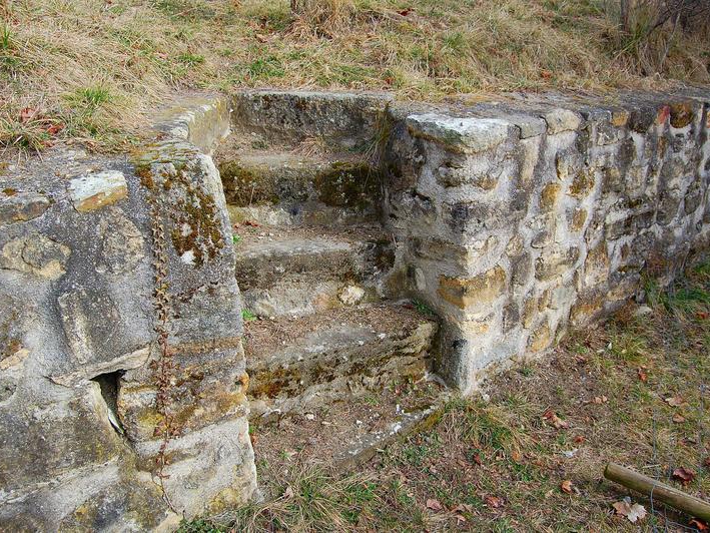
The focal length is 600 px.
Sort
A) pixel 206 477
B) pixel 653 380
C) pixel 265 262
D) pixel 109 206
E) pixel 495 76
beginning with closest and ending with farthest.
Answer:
1. pixel 109 206
2. pixel 206 477
3. pixel 265 262
4. pixel 653 380
5. pixel 495 76

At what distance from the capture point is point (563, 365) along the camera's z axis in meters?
3.39

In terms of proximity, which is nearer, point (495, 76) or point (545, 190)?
point (545, 190)

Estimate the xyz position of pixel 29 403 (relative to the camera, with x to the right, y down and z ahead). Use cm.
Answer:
(-94, 40, 173)

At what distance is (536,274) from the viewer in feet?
10.6

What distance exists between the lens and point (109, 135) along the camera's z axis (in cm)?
211

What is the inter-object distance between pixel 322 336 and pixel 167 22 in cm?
259

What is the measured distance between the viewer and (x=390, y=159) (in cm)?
307

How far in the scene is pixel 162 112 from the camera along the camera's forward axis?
8.96 ft

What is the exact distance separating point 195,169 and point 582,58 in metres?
3.37

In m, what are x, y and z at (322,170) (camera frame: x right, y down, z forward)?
(-0.17, -0.49, 3.09)

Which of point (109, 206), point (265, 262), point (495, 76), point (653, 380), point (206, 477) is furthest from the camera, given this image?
point (495, 76)

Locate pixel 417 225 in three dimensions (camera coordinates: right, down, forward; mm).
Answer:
(305, -200, 2968)

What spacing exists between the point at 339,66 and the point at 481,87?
0.89 m

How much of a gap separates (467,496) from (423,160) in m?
1.50

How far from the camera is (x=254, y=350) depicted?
2.58m

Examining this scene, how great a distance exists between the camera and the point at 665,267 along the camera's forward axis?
13.5 ft

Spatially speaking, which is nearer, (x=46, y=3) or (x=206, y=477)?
(x=206, y=477)

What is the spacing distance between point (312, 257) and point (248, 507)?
44.1 inches

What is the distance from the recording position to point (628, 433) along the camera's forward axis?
2929 mm

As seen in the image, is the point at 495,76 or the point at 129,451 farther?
the point at 495,76

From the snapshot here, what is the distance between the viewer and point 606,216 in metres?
3.55

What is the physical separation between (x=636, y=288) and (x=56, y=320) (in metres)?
3.50
